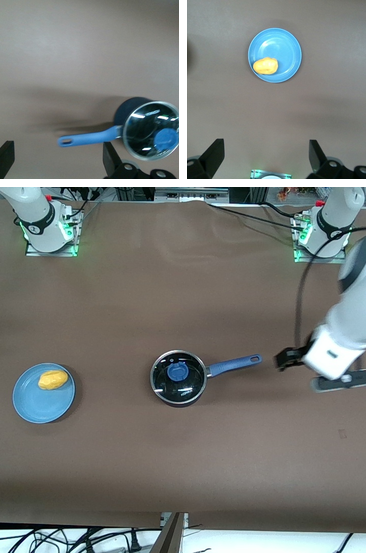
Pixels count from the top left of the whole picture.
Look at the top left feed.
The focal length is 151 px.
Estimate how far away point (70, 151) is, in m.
0.486
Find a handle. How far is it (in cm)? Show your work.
Pixel: (89, 137)
Endpoints: (58, 144), (121, 131)
Size in pixels = √((121 - 58)² + (144 - 131)²) = 64 px
True size ≈ 17.2 cm
Distance = focal length · true size / size in pixels = 151 · 17.2 / 64 = 40.6 cm
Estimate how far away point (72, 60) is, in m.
0.443
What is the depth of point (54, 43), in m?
0.431
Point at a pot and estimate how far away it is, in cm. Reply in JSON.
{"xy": [126, 111], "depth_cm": 43.5}
